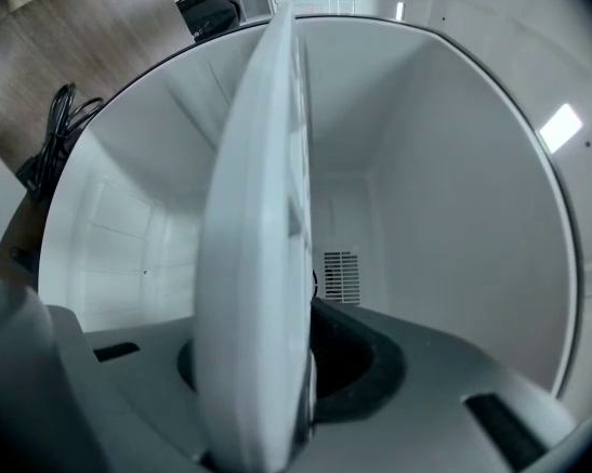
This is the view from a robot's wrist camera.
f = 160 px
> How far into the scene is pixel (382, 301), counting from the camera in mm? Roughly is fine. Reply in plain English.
Its depth is about 200 mm.
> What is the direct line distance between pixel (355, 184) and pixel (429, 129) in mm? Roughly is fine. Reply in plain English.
They're about 135 mm apart.
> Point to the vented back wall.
(341, 273)
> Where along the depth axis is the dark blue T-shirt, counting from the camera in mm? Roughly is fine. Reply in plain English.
I'd need a view that shows the dark blue T-shirt, and this one doesn't.
